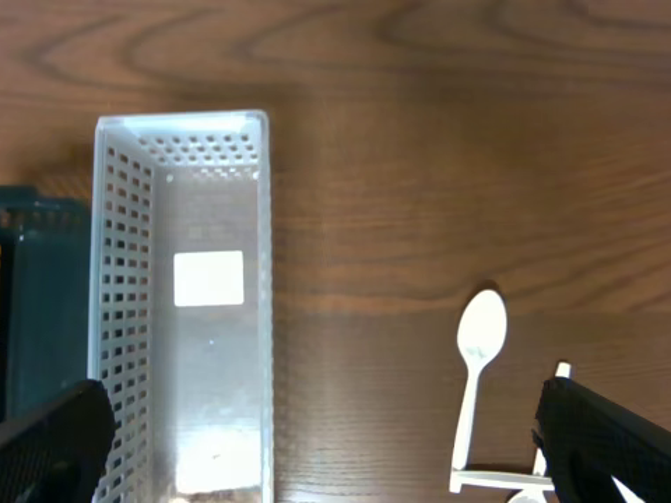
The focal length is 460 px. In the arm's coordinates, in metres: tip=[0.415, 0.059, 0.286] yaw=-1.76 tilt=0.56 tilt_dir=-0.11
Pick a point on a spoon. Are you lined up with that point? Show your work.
Spoon: at (482, 320)
Where the gripper would land: (333, 336)
Offset right in the picture ~ 0.124 m
Offset up in the picture ~ 0.015 m
Picture right, in the arm's axes = (cos(yaw), sin(yaw)) = (cos(-1.76), sin(-1.76)) = (-0.188, -0.982)
Picture up, in the arm's axes = (-sin(yaw), cos(yaw)) = (0.982, -0.188)
Move = offset right * picture right + offset up * picture up = 0.124 * (-0.188, -0.982) + 0.015 * (0.982, -0.188) = (-0.009, -0.125) m
Goal = tip + move = (0.415, 0.059) + (-0.009, -0.125) = (0.406, -0.066) m
Length of the move = sqrt((-0.009)**2 + (-0.125)**2) = 0.125 m
Lined up (within 0.02 m)? 0.125 >= 0.02, so no
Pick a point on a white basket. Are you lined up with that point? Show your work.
White basket: at (178, 358)
Where the gripper would land: (333, 336)
Offset right in the picture ~ -0.134 m
Offset up in the picture ~ -0.020 m
Picture right, in the arm's axes = (cos(yaw), sin(yaw)) = (cos(-1.76), sin(-1.76)) = (-0.188, -0.982)
Picture up, in the arm's axes = (-sin(yaw), cos(yaw)) = (0.982, -0.188)
Move = offset right * picture right + offset up * picture up = -0.134 * (-0.188, -0.982) + (-0.020) * (0.982, -0.188) = (0.006, 0.135) m
Goal = tip + move = (0.415, 0.059) + (0.006, 0.135) = (0.421, 0.194) m
Length of the move = sqrt(0.006**2 + 0.135**2) = 0.135 m
Lined up (within 0.02 m)? 0.135 >= 0.02, so no
